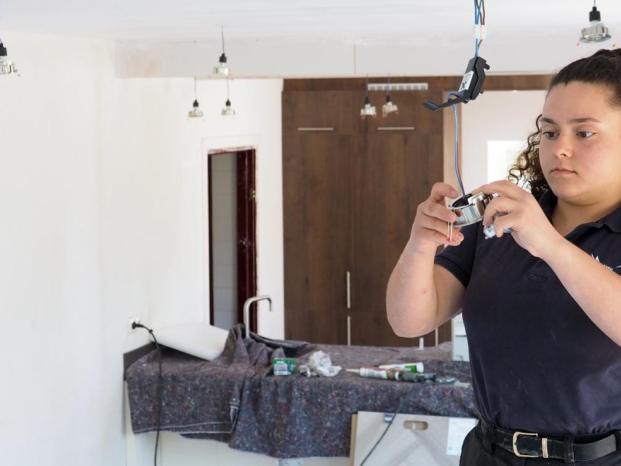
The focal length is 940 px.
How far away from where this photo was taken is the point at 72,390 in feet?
12.9

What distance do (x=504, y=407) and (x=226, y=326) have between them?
17.5 feet

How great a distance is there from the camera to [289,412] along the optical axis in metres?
4.00

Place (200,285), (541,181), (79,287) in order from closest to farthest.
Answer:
(541,181)
(79,287)
(200,285)

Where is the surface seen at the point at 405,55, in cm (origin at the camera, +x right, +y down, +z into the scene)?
(41, -77, 402)

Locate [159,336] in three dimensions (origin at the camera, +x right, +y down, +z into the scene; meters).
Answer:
(-0.72, 0.49, 4.53)

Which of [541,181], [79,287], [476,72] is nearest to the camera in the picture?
[476,72]

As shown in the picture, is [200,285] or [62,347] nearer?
[62,347]

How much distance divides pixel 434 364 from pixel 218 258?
8.52ft

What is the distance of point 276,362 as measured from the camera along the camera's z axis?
13.6 ft

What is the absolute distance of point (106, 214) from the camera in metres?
4.15

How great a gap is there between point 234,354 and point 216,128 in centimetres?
162

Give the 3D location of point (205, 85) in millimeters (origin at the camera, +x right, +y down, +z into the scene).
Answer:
(-587, -829, 5276)

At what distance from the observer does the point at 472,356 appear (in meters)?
1.40

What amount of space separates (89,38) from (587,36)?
2.20m

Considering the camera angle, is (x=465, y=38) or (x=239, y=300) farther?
(x=239, y=300)

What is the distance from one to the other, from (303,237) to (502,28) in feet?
9.94

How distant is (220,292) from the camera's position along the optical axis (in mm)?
6410

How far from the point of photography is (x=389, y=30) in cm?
373

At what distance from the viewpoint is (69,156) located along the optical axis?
12.7ft

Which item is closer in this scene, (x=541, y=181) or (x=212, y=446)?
(x=541, y=181)

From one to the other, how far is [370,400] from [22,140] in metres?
1.74

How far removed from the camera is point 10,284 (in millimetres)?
3536
